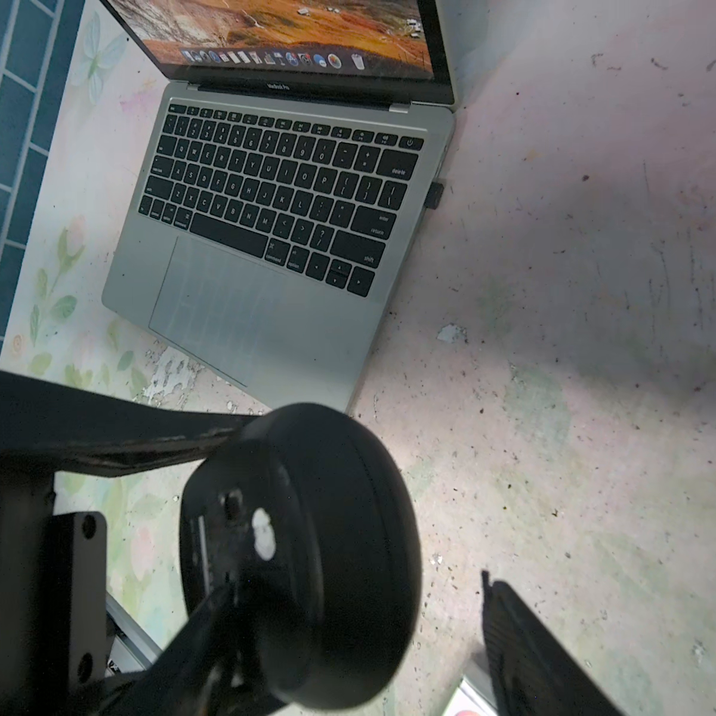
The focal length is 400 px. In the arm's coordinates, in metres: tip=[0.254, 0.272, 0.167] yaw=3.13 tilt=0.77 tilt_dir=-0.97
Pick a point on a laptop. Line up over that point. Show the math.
Laptop: at (306, 120)
Spot straight below the gripper: (484, 503)
Error right in the picture ≈ -0.115 m
Error up in the picture ≈ 0.254 m
Picture right, in the arm's axes = (cos(yaw), sin(yaw)) = (cos(3.13), sin(3.13)) = (-1.000, 0.012)
Picture up, in the arm's axes = (-sin(yaw), cos(yaw)) = (-0.012, -1.000)
Move = error right × picture right + error up × picture up = -0.115 × (-1.000, 0.012) + 0.254 × (-0.012, -1.000) = (0.112, -0.255) m
New position = tip + move = (0.254, 0.272) + (0.112, -0.255) = (0.366, 0.017) m
Length of the move = √(0.112² + (-0.255)²) = 0.279 m
Lined up already (within 0.02 m)? 0.279 ≥ 0.02, so no
